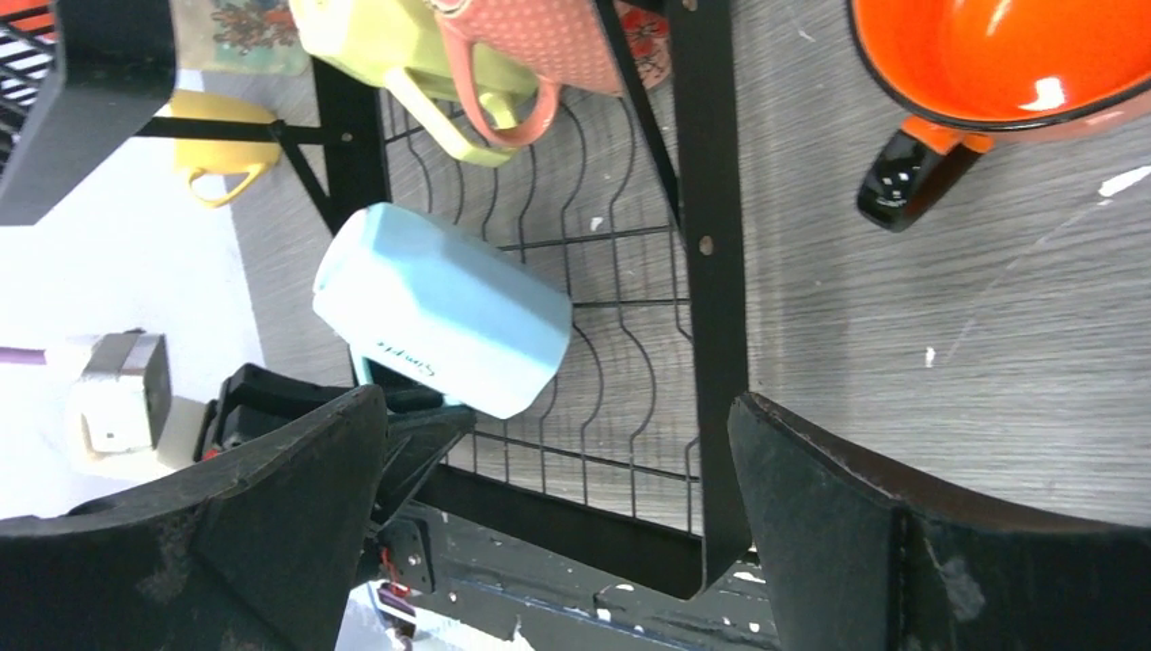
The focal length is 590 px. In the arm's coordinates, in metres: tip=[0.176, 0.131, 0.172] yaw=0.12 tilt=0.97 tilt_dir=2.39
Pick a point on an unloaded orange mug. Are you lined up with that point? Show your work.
Unloaded orange mug: pixel (1005, 71)
Spot straight below the gripper: (810, 320)
Gap right in the image ≈ 0.063 m
Gap up in the image ≈ 0.096 m
Image right, in the arm's axes = (cos(yaw), sin(yaw)) = (cos(0.12), sin(0.12)) = (0.993, 0.120)
Image up, in the arm's axes = (-sin(yaw), cos(yaw)) = (-0.120, 0.993)
Move = gap right × image right + gap up × image up = 0.063 × (0.993, 0.120) + 0.096 × (-0.120, 0.993) = (0.051, 0.103) m
New position = tip + move = (0.176, 0.131) + (0.051, 0.103) = (0.227, 0.234) m
Distance to move = √(0.051² + 0.103²) = 0.115 m
Lined up (within 0.02 m)? 0.115 ≥ 0.02, so no
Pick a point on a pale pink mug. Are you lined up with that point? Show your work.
Pale pink mug: pixel (544, 33)
Spot straight below the gripper: (810, 320)
Gap right in the image ≈ -0.069 m
Gap up in the image ≈ 0.114 m
Image right, in the arm's axes = (cos(yaw), sin(yaw)) = (cos(0.12), sin(0.12)) = (0.993, 0.120)
Image up, in the arm's axes = (-sin(yaw), cos(yaw)) = (-0.120, 0.993)
Move = gap right × image right + gap up × image up = -0.069 × (0.993, 0.120) + 0.114 × (-0.120, 0.993) = (-0.082, 0.105) m
New position = tip + move = (0.176, 0.131) + (-0.082, 0.105) = (0.094, 0.236) m
Distance to move = √((-0.082)² + 0.105²) = 0.133 m
Lined up (within 0.02 m)? 0.133 ≥ 0.02, so no
